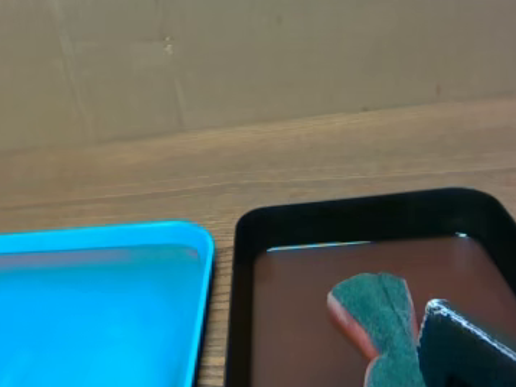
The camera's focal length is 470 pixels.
Say whether the narrow dark brown tray at (x=443, y=231) is less than 20 centimetres from the pincer tips. Reply YES or NO.
NO
Which way must you shift to be aligned with the green-topped sponge at (x=368, y=301): left or right?
right
How far forward, along the gripper's axis, is the green-topped sponge at (x=368, y=301) from the tips of the jaws? Say it as you would aloud.
fifteen centimetres
